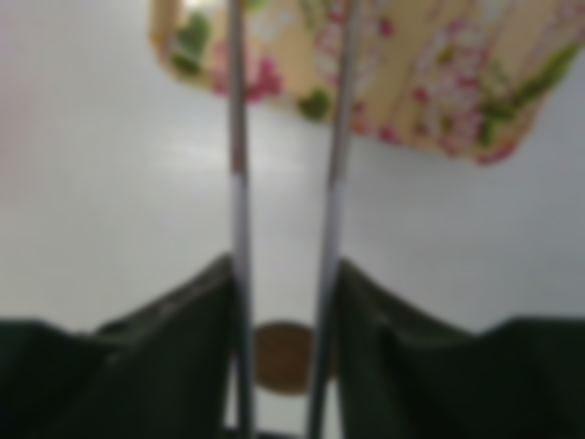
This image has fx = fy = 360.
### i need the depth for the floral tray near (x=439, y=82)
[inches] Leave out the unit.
7.8

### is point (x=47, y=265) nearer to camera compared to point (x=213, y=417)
No

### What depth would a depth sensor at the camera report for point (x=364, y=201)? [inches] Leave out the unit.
9.5

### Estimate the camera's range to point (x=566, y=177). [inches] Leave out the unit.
8.6

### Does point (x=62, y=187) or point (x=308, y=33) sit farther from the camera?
point (x=62, y=187)

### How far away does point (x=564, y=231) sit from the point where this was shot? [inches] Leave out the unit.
9.3

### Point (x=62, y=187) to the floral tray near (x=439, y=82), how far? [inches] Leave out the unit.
10.3

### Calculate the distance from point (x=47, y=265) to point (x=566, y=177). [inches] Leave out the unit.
15.3

